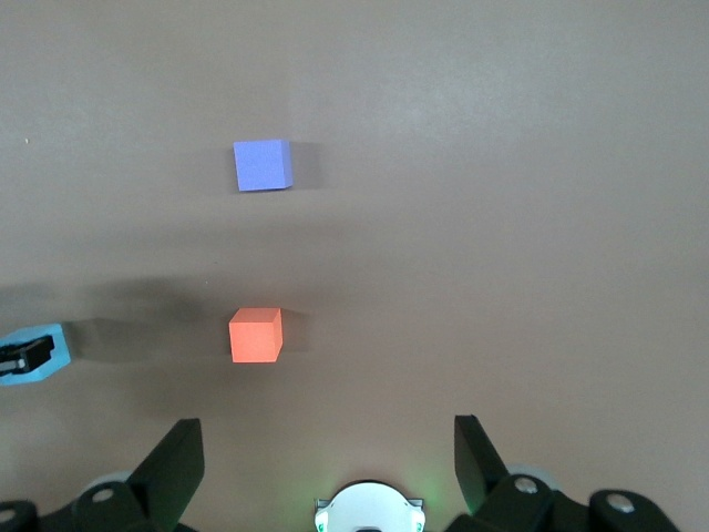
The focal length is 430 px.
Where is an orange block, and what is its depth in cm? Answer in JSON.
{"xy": [255, 327], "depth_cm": 59.4}
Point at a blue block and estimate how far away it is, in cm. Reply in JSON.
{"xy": [264, 169], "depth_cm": 53.5}
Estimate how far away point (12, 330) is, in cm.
66.6
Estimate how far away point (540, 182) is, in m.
0.588
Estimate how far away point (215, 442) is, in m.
0.711
